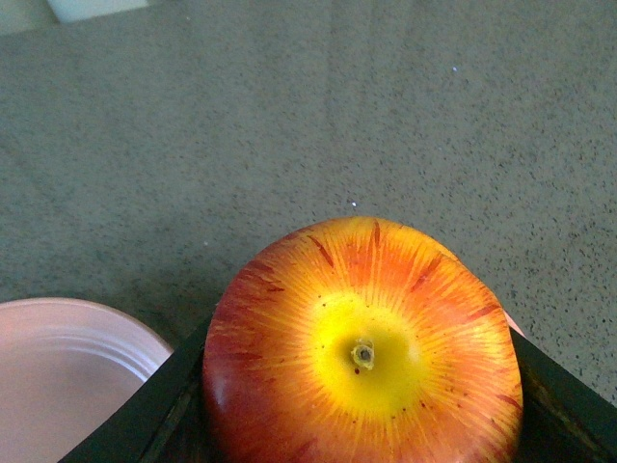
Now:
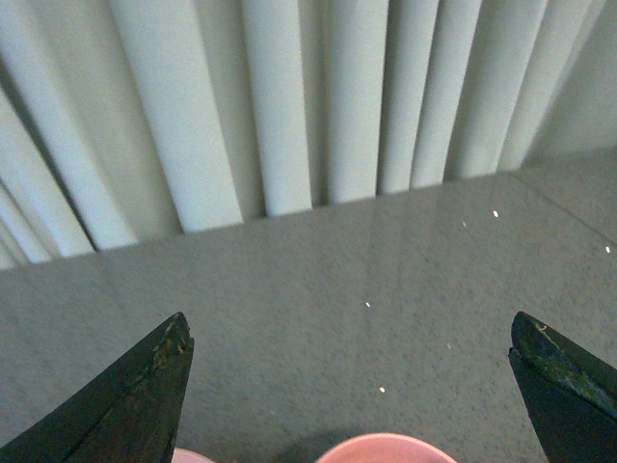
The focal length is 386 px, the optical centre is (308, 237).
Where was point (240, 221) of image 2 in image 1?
[143, 4]
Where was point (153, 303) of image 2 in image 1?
[21, 117]
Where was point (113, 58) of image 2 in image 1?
out of view
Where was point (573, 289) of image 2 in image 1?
[593, 73]
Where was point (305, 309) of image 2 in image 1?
[244, 112]
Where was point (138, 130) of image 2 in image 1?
out of view
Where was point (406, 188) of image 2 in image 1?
out of view
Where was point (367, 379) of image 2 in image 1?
[334, 193]
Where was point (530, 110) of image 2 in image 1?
out of view
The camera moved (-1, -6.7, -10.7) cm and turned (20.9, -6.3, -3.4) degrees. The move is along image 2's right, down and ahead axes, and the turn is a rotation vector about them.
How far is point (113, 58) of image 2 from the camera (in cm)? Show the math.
Same point in image 1: out of view, so can't triangulate
Depth by eye ≈ 41.7 cm
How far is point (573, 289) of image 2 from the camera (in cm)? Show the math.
Same point in image 1: (593, 73)
Lens distortion: small
Without the rotation = (593, 73) rotated by (-20.9, 6.3, 3.4) degrees = (644, 233)
Parallax in x = 644 − 573 = 71 px
Pixels from centre = 644 − 308 = 336 px
Depth = (focal length × move right − pixels from centre × move ahead) / parallax = (386 × (-1) − 336 × (-10.7)) / 71 = (-386 − (-3595.2)) / 71 = 3209.2 / 71 = 45.2 cm
